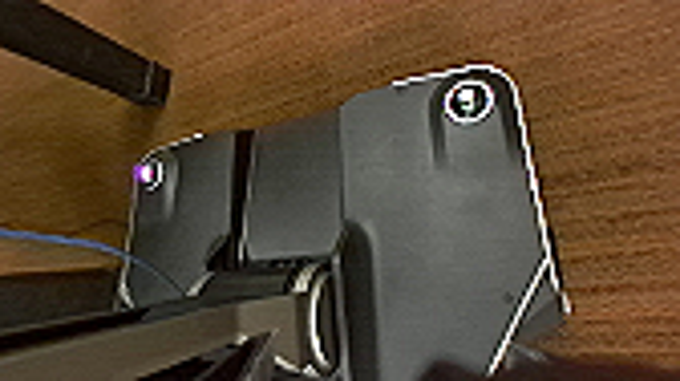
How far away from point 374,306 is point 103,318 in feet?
0.918

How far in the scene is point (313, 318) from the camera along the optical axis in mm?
383

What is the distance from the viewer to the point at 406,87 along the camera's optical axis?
490mm

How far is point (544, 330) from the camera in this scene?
0.388 meters

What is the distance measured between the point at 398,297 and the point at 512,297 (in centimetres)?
12.2

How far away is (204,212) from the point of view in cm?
58.9

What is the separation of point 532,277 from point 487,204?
0.090 metres

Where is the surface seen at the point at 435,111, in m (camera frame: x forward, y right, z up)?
(0.466, 0.122, 0.101)

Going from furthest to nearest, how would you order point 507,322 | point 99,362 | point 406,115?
point 406,115 → point 507,322 → point 99,362

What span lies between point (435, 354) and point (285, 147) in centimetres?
38.0

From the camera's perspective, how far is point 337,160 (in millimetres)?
553

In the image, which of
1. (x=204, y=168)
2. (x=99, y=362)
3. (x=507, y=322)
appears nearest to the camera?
(x=99, y=362)

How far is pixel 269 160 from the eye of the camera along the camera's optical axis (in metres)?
0.613

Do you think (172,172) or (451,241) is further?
(172,172)

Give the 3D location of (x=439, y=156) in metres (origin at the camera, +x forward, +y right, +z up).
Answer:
(0.454, 0.124, 0.043)

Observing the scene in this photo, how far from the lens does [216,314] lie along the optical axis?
0.972ft

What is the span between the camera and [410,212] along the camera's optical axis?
1.479 ft

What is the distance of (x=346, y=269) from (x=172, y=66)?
2.374 feet

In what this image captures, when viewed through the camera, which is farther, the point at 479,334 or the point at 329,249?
the point at 329,249

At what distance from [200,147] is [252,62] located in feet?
0.764

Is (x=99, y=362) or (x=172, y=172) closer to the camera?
(x=99, y=362)

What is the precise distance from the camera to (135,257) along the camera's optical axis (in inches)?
24.19

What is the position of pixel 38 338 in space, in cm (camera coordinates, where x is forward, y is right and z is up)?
(19.9, -16.4, -8.1)
